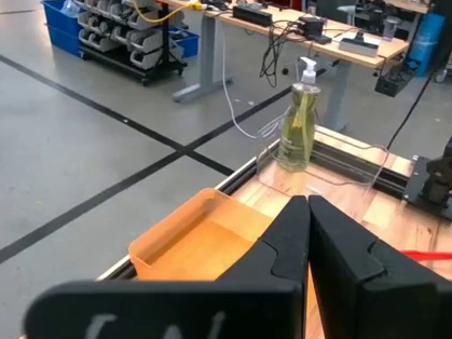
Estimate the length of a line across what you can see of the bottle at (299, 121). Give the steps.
Real size ~ 24.0 cm
Edges: (290, 171), (312, 61)
Size in pixels = sqrt((312 - 290)**2 + (171 - 61)**2) = 112 px
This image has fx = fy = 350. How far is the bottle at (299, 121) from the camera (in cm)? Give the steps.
Depth = focal length * real size / size in pixels = 350 * 24.0 / 112 = 75.0 cm
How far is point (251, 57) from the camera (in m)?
3.93
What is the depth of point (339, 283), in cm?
7.1
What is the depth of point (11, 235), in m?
1.55
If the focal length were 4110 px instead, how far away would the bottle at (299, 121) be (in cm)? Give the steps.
Depth = focal length * real size / size in pixels = 4110 * 24.0 / 112 = 880.7 cm
